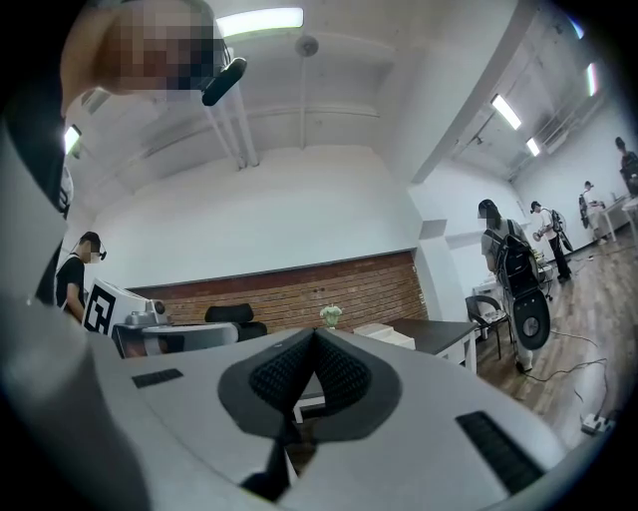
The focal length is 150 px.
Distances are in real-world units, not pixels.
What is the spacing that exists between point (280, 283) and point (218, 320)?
0.623 metres

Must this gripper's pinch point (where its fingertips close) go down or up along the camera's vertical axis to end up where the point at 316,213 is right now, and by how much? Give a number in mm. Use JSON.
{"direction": "up", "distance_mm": 468}

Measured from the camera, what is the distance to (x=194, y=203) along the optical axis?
1483 mm

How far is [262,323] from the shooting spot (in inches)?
43.10

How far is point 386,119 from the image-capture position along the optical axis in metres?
1.501

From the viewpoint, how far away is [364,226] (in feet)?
4.913

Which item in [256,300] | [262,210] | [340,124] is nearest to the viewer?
[256,300]

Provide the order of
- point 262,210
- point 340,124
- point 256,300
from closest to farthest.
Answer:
point 256,300, point 262,210, point 340,124

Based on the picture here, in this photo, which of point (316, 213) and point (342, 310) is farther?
point (316, 213)

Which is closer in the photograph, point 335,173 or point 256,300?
point 256,300

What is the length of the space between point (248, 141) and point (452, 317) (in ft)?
9.595

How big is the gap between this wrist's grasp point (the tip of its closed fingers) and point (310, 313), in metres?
1.314

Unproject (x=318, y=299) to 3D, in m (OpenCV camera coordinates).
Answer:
(0.009, 0.431, 1.369)

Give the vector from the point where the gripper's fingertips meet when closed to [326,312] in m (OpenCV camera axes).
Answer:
(0.079, 0.425, 1.062)

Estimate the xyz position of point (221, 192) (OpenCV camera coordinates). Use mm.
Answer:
(-1140, -734, 1549)

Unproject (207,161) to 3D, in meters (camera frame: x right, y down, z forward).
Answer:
(-1.612, -1.361, 1.722)

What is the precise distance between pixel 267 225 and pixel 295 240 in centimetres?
32.7

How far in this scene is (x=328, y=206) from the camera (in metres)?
1.549

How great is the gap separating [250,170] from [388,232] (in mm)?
1811

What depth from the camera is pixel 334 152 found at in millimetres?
1894

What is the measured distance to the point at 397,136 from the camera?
1453mm

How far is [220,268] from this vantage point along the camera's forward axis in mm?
1254

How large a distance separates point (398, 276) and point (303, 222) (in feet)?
3.769

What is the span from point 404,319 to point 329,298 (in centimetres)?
74.9

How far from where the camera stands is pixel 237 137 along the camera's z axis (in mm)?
1429

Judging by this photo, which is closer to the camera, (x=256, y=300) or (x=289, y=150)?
(x=256, y=300)

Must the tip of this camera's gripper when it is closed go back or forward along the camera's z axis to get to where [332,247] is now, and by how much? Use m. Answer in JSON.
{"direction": "forward", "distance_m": 1.290}
